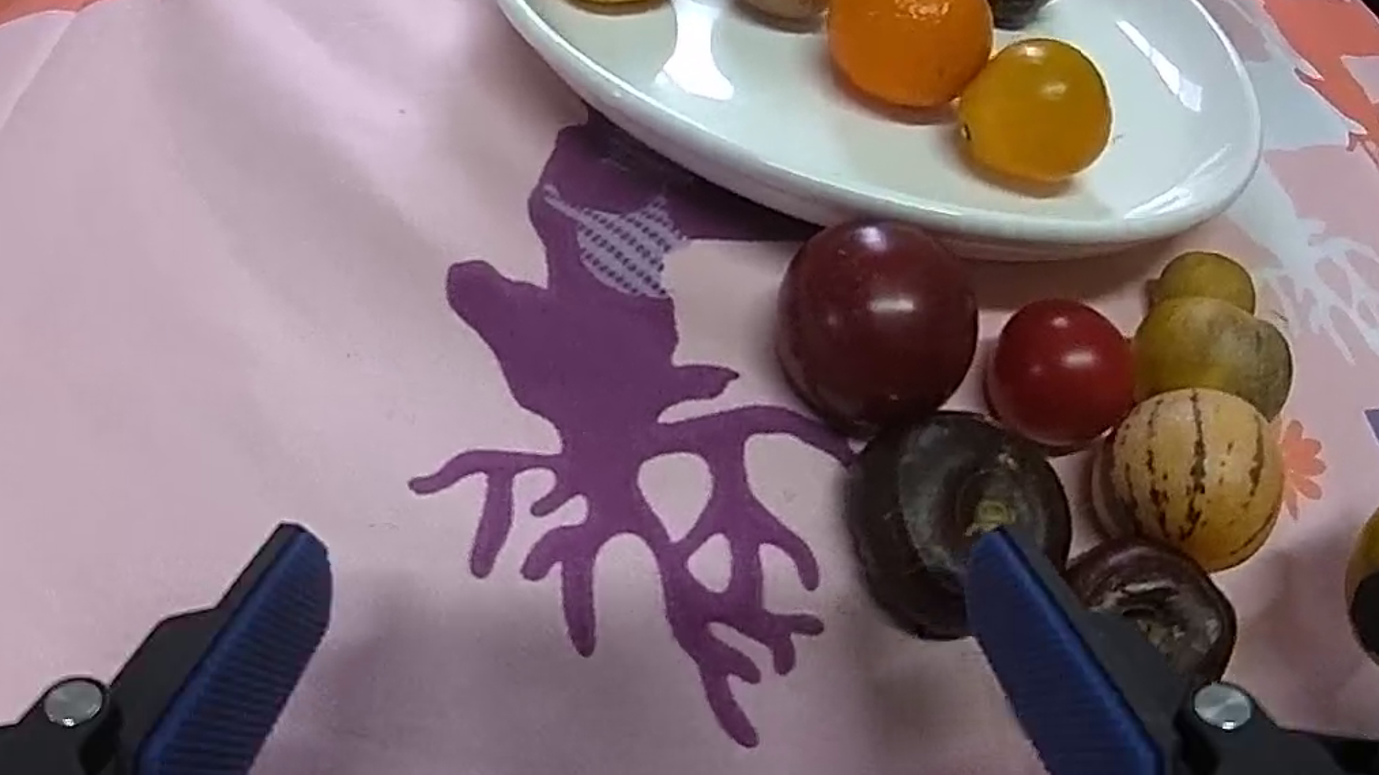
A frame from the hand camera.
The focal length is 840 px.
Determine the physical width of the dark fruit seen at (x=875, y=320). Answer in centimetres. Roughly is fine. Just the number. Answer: 4
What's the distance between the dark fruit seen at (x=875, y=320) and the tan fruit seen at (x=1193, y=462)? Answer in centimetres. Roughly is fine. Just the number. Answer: 7
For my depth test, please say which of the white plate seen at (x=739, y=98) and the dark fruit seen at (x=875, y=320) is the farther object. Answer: white plate
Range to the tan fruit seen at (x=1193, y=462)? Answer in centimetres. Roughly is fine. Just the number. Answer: 13
